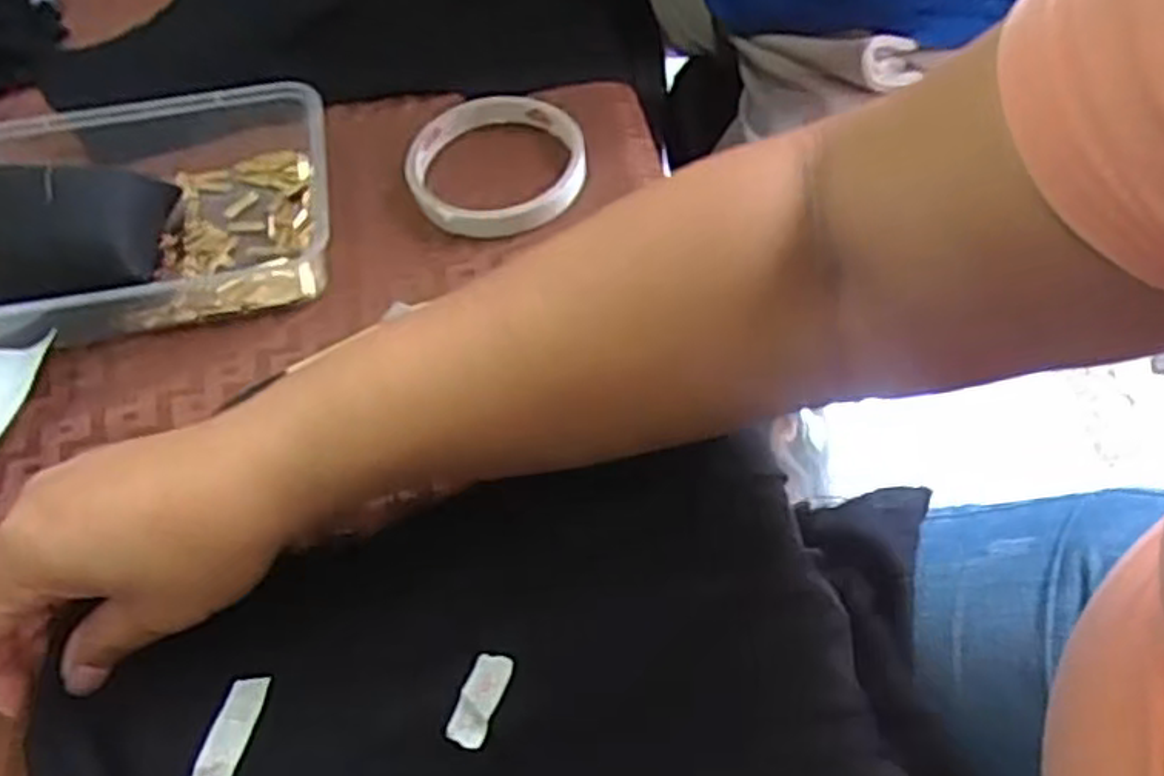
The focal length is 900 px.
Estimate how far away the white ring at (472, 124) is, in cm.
43.7
